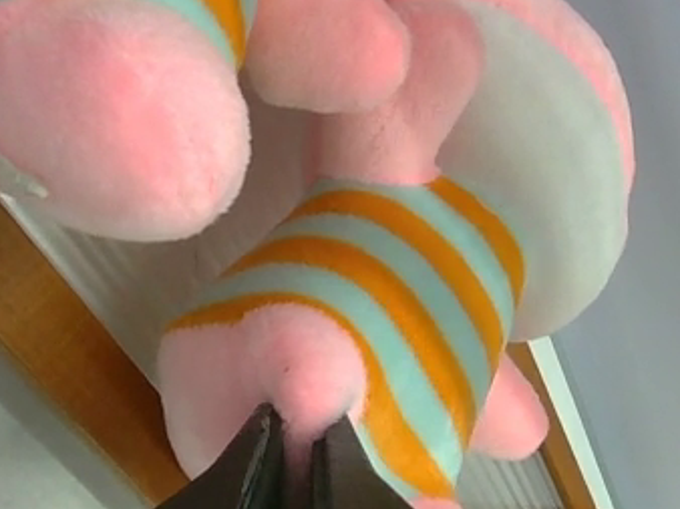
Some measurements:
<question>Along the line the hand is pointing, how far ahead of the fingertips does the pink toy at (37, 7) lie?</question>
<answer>1.2 cm.</answer>
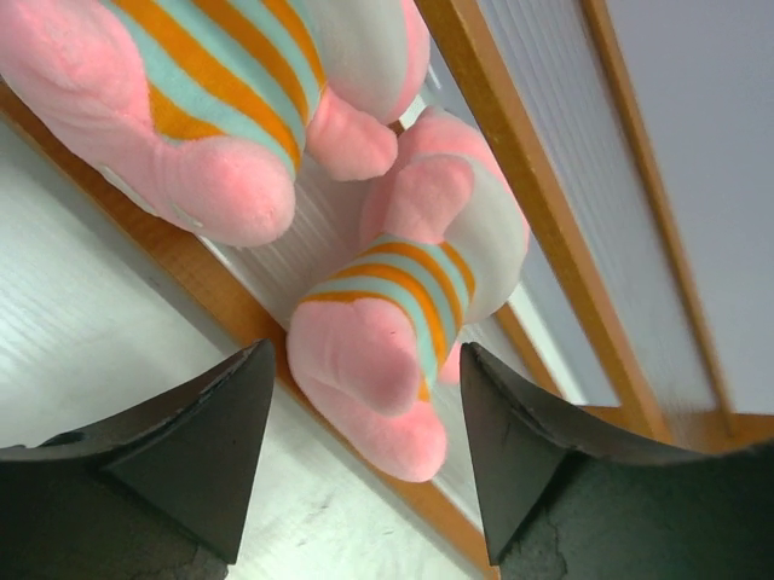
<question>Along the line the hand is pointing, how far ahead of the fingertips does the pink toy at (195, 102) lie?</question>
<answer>5.5 cm.</answer>
